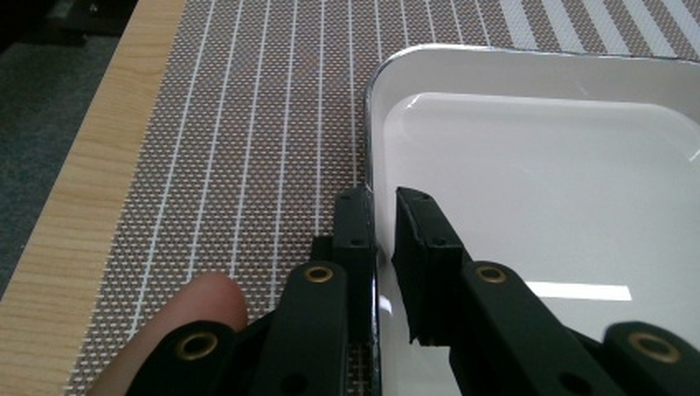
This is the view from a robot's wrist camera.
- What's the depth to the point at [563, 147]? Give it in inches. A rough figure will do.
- About 5 in.
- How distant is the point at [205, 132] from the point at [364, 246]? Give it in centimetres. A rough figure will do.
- About 9 cm.
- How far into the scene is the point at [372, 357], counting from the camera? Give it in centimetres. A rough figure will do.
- About 7 cm.
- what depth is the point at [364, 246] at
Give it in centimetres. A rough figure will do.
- About 8 cm.
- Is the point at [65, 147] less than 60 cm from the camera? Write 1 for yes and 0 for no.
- 0
